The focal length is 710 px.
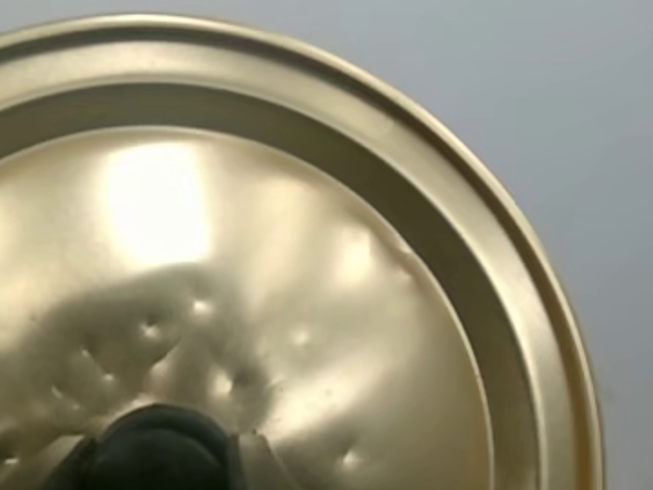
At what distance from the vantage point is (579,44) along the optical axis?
36.1 centimetres

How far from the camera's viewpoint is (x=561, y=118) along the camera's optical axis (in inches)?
14.26

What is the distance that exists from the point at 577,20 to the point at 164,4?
0.646 feet

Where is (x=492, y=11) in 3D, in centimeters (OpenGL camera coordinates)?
(7.5, 10.7, -34.4)

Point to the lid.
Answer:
(120, 329)

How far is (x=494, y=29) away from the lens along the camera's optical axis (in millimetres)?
346

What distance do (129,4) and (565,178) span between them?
22.3 centimetres

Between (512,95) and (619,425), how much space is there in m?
0.192

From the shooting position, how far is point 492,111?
35.0 centimetres

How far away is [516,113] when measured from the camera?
0.354 meters

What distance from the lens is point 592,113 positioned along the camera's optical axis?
367mm

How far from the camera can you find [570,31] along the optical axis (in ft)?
1.176

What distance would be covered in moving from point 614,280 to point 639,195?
4.5cm

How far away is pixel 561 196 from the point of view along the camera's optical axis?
0.367 metres

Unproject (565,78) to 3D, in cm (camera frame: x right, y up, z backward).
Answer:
(11.3, 7.9, -36.0)
